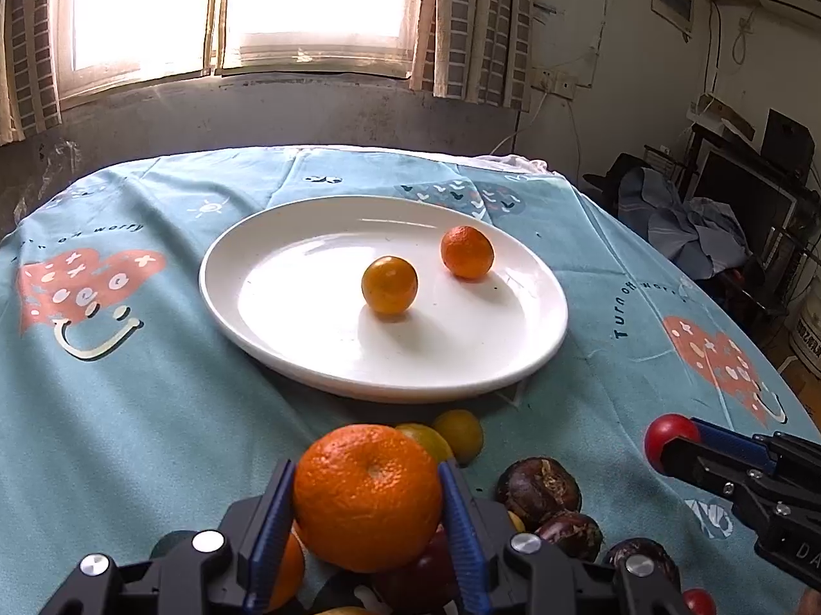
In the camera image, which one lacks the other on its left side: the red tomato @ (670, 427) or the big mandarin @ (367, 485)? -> the big mandarin
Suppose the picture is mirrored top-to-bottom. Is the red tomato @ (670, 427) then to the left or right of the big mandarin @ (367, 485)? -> right
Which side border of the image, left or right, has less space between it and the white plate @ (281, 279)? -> left
